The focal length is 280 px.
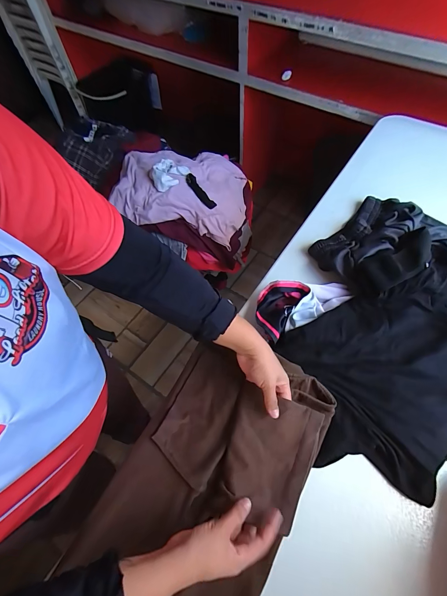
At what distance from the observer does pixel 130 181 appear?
0.988m

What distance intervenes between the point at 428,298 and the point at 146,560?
1.946ft

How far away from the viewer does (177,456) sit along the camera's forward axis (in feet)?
1.508

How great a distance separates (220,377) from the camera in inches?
20.35

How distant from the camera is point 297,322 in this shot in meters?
0.539

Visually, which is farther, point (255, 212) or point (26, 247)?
point (255, 212)

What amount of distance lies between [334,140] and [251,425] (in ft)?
4.134

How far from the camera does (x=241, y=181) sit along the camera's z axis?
3.787 ft

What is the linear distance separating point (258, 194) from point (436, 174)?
1.079m

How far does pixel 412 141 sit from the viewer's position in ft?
2.998

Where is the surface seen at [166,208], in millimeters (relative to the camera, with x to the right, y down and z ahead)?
(-191, -302, 962)

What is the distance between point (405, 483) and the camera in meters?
0.438

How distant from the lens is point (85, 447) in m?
0.371

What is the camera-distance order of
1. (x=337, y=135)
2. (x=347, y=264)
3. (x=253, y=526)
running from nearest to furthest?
(x=253, y=526) → (x=347, y=264) → (x=337, y=135)

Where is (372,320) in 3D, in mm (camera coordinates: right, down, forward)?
(276, 41, 526)

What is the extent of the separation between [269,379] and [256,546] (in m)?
0.207

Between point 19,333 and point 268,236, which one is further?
point 268,236

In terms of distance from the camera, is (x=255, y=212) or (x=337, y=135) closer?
(x=337, y=135)

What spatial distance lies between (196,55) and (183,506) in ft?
5.035

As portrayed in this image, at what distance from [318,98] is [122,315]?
1.241 metres

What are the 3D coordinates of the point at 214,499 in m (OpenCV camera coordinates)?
(-0.014, 0.296, 0.418)

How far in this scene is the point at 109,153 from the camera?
3.952 ft

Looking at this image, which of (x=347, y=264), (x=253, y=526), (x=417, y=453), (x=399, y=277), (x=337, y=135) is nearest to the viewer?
(x=253, y=526)
